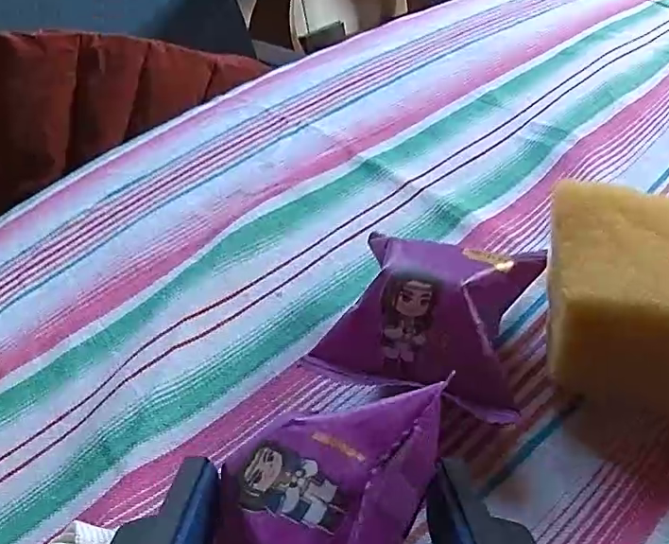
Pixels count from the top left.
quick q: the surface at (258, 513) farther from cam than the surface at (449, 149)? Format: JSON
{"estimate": false}
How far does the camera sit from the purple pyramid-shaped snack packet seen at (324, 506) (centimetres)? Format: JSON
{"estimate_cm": 10.4}
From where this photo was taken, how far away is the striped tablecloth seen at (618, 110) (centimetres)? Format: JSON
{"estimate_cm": 26.1}
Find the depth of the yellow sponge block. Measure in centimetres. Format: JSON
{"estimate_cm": 12.4}
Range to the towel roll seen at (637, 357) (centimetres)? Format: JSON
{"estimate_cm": null}
